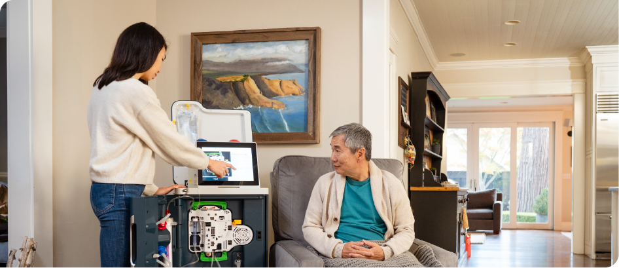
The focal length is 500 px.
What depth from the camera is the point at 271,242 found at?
323 cm

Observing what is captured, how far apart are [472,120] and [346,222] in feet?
27.7

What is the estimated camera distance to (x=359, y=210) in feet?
7.60

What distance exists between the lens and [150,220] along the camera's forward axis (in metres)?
1.79

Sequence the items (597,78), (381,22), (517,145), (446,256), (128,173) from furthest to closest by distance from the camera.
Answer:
1. (517,145)
2. (597,78)
3. (381,22)
4. (446,256)
5. (128,173)

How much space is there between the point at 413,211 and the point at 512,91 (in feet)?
11.2

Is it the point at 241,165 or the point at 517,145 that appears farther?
the point at 517,145

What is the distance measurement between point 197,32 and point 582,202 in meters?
5.43

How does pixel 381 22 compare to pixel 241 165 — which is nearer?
pixel 241 165

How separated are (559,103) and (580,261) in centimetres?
460

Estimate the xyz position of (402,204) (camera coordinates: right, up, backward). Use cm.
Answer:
(43, -32, -231)

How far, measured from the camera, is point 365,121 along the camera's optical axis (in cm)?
313

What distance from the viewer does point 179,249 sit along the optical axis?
2227mm

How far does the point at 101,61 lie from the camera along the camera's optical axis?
2.89 m

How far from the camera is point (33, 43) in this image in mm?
2354

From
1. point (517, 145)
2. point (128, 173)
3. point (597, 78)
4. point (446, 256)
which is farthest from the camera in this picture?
point (517, 145)

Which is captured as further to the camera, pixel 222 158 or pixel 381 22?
pixel 381 22

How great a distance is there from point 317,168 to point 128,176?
1.05 m

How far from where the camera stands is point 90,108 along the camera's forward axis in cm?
178

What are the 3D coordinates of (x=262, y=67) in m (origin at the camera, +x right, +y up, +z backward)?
(-0.31, 0.43, -3.29)

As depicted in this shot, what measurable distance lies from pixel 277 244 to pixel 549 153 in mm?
8863

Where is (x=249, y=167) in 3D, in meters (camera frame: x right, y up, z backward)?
(-0.30, -0.17, -2.50)

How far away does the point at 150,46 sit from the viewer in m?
1.82
